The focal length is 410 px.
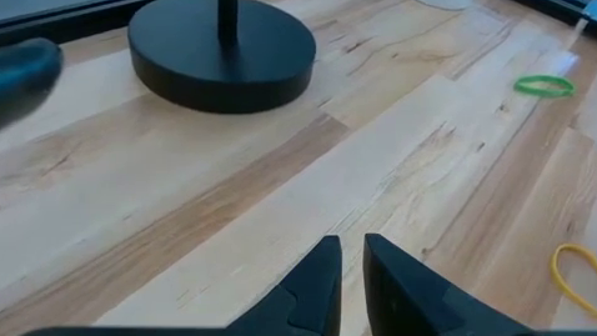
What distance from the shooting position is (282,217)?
250 millimetres

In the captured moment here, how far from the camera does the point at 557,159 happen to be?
337 millimetres

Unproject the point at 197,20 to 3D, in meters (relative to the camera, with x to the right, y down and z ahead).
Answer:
(-0.085, -0.125, 0.352)

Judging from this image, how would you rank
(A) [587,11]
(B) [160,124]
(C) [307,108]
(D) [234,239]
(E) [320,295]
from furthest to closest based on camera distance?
(A) [587,11]
(C) [307,108]
(B) [160,124]
(D) [234,239]
(E) [320,295]

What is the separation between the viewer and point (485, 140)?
0.340m

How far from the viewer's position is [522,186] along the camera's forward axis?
0.999 feet

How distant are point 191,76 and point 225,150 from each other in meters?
0.060

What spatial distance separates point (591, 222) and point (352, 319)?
8.21 inches

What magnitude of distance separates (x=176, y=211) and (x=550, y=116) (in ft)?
1.178

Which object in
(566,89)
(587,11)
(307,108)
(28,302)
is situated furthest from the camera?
(587,11)

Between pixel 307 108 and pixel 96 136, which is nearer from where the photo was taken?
pixel 96 136

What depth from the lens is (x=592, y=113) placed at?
0.404 m

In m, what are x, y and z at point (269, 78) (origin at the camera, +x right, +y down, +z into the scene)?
(-0.022, -0.068, 0.310)

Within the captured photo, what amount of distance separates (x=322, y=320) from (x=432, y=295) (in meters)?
0.021

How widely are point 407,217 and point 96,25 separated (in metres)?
0.307

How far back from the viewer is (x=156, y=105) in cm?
30.7

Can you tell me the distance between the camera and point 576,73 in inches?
18.38

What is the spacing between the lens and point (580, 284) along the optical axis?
24.5 cm

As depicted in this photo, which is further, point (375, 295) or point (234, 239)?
point (234, 239)

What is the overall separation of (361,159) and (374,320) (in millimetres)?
216

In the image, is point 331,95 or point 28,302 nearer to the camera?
point 28,302

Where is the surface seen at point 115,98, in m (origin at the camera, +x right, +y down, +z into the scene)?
(-0.135, -0.051, 0.307)

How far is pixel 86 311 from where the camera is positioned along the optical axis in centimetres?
19.3
